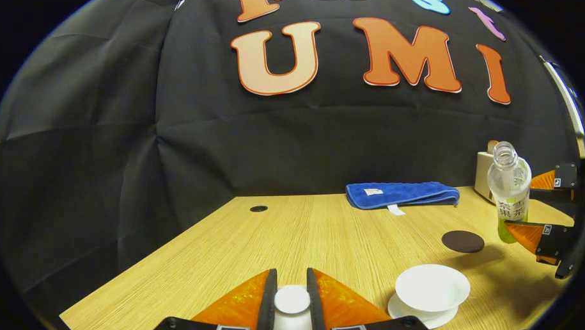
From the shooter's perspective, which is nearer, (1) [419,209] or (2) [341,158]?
(1) [419,209]

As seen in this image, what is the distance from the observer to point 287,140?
67.7 centimetres

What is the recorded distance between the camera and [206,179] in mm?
716

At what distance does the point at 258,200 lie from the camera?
0.71 metres

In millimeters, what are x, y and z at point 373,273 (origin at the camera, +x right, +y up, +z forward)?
(130, -190, 264)

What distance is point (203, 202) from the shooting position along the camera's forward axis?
72.8 cm

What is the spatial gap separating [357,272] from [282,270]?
124mm

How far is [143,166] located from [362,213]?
28.13 inches

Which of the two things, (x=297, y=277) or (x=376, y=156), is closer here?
(x=297, y=277)

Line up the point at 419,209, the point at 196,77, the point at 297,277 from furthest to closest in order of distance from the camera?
the point at 196,77 → the point at 419,209 → the point at 297,277

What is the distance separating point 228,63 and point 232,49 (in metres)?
0.07

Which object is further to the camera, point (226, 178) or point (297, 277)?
point (226, 178)

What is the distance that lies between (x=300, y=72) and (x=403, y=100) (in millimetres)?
351

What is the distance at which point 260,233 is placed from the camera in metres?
0.45

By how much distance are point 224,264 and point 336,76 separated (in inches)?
25.91

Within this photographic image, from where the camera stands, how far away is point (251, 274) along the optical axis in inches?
11.19

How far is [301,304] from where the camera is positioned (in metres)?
0.09

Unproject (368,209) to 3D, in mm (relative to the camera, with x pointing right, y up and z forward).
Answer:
(224, -142, 556)

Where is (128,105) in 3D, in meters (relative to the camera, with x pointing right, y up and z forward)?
(-0.525, 0.240, 0.479)

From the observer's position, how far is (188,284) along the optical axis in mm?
238

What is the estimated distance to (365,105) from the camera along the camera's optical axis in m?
0.61

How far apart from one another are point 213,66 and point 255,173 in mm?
483

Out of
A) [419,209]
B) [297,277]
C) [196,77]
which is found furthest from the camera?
[196,77]
